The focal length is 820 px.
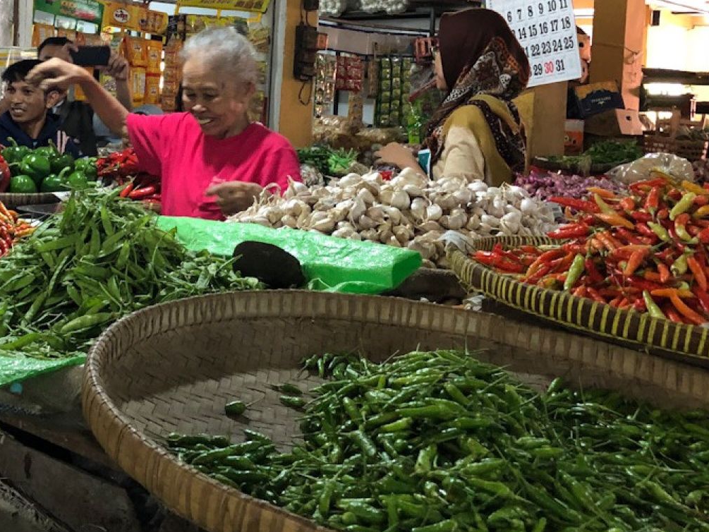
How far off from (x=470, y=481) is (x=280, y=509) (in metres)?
0.39

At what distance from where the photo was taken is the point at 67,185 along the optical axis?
180 inches

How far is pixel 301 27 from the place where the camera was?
8526 millimetres

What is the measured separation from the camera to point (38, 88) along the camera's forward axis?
5.93 metres

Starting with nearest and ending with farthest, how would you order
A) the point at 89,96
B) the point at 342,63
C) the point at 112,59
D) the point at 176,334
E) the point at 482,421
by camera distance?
1. the point at 482,421
2. the point at 176,334
3. the point at 89,96
4. the point at 112,59
5. the point at 342,63

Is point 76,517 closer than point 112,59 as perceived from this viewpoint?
Yes

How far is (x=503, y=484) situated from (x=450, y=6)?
1102cm

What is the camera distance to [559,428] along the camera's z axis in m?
1.90

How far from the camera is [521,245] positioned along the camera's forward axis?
3.07 m

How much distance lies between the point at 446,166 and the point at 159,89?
4.48 meters

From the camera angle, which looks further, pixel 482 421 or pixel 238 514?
pixel 482 421

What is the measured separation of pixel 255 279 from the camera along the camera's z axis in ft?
9.01

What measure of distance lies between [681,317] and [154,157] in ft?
11.0

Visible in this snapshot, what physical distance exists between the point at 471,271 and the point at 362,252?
19.3 inches

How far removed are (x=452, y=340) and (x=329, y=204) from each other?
4.27ft

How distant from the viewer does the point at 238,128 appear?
175 inches

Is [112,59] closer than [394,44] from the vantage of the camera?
Yes

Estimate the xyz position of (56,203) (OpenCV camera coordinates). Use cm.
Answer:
(-166, -35, 455)

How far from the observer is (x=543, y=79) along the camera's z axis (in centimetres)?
613

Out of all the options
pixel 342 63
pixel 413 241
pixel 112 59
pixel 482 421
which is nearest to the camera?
pixel 482 421

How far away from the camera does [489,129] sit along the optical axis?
178 inches

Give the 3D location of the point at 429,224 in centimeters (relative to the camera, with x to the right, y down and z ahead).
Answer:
(31, -17, 341)

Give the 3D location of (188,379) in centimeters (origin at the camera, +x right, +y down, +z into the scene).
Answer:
(-44, 30, 216)
